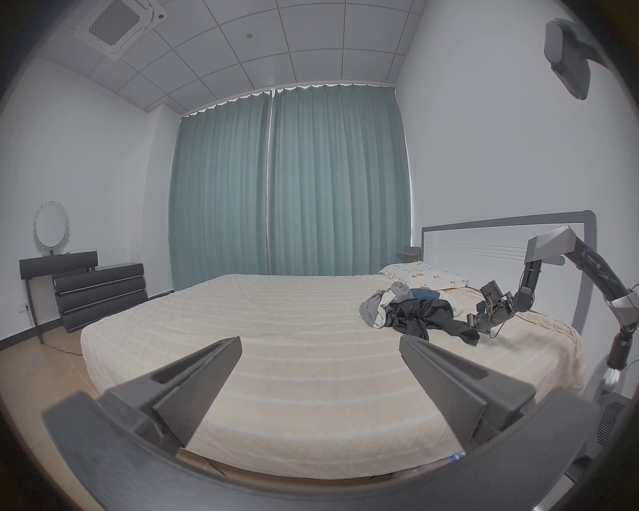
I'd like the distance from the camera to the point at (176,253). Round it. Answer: 2.1 m
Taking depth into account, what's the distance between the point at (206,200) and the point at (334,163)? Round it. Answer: 1.7 m
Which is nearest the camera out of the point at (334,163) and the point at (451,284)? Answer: The point at (451,284)
